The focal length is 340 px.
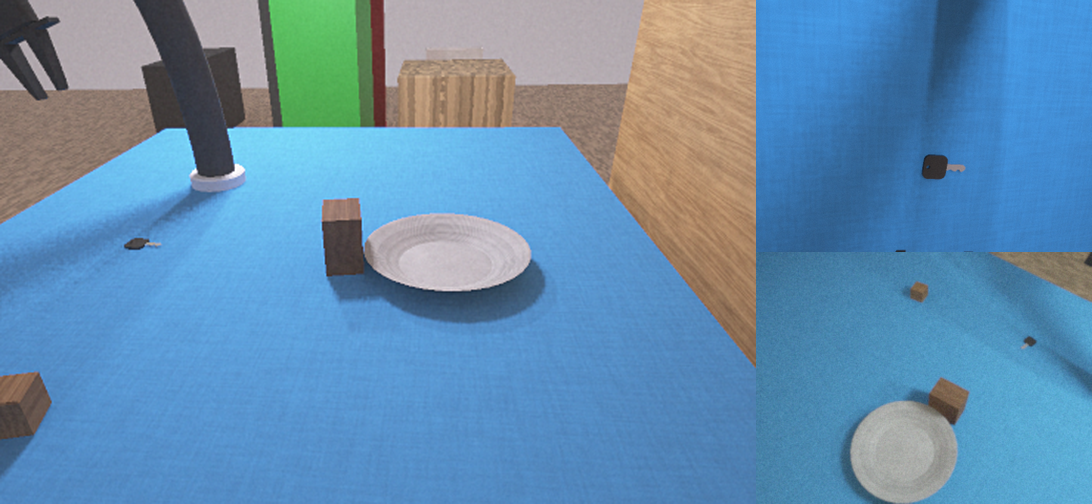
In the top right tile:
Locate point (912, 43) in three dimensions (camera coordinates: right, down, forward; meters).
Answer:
(-0.010, -0.076, 0.320)

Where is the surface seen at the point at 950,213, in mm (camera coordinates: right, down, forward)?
(30, 98, 379)

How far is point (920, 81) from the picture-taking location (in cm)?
33.1

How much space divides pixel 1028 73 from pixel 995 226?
0.596 ft

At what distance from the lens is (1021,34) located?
35.3 cm

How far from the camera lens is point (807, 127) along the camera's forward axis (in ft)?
1.01

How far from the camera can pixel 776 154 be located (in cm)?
30.6

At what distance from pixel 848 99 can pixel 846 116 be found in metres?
0.02

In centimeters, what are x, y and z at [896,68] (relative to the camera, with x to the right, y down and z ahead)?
(-2.5, -5.3, 32.1)

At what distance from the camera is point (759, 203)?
31.2cm

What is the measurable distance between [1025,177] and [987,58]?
0.491 feet

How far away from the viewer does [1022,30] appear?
0.35 metres

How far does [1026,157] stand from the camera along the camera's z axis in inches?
15.48

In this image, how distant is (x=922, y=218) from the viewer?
0.37 metres

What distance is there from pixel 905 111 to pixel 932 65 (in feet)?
0.17

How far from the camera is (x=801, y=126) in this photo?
0.31m
